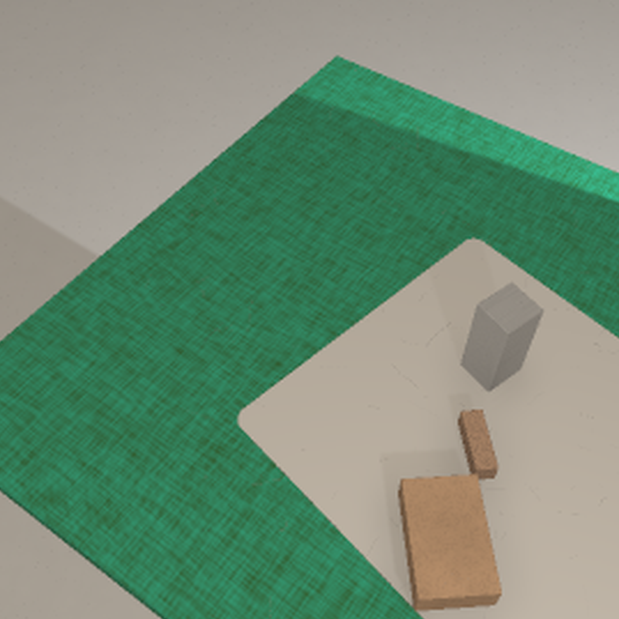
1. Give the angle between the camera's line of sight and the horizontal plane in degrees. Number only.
53
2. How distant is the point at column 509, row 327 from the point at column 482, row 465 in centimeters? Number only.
13.7
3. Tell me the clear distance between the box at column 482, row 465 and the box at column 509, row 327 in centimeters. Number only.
3.7
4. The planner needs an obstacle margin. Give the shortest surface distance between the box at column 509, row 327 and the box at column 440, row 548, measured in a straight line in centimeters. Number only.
11.6
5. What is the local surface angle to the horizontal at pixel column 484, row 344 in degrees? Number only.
90
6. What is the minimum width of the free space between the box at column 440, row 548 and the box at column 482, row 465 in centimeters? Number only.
0.9
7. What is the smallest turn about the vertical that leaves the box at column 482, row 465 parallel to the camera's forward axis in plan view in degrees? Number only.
5
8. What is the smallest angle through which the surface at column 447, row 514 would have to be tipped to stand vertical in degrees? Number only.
90
